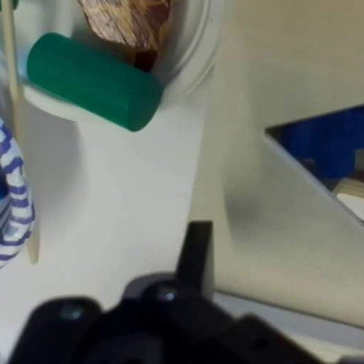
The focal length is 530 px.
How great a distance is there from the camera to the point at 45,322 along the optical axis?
0.109 meters

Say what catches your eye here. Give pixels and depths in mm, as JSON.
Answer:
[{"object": "thin stick", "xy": [11, 65], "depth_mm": 282}]

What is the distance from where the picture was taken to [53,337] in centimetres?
10.4

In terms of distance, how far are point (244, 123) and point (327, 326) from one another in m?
0.081

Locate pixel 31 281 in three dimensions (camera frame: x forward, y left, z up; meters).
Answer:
(0.390, 0.104, -0.069)

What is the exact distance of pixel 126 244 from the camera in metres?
0.355

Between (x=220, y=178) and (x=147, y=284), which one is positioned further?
(x=220, y=178)

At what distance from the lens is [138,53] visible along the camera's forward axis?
0.271m

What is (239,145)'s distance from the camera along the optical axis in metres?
0.164

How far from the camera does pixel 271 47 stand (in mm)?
146

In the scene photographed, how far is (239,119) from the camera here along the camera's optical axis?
160 millimetres

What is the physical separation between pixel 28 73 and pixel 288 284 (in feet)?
0.563

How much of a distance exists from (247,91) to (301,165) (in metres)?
0.029

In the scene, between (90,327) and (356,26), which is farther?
(356,26)

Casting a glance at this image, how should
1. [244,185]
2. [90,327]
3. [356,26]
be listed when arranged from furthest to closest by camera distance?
1. [244,185]
2. [356,26]
3. [90,327]

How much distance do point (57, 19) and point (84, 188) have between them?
0.105 meters

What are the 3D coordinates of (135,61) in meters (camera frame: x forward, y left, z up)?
(0.273, 0.023, 0.061)

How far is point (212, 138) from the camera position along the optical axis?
0.165 m
